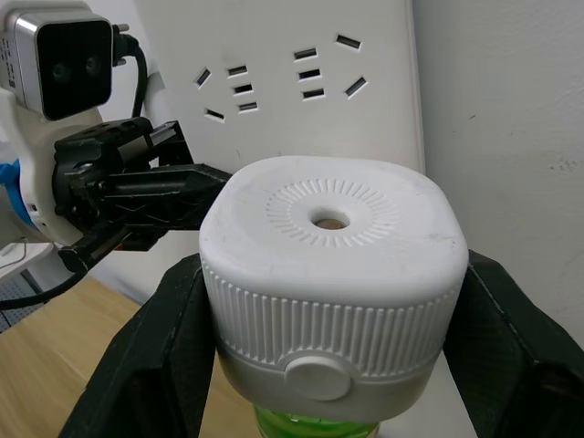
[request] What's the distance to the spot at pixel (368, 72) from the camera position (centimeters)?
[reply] 10.8 centimeters
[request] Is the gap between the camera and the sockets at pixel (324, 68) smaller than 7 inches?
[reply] yes
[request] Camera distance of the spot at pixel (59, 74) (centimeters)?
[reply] 14.0 centimeters
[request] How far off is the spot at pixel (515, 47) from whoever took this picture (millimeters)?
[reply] 112 millimeters
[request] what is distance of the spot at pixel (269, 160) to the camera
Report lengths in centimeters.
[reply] 10.1 centimeters
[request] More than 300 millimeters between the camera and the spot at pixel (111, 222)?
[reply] no
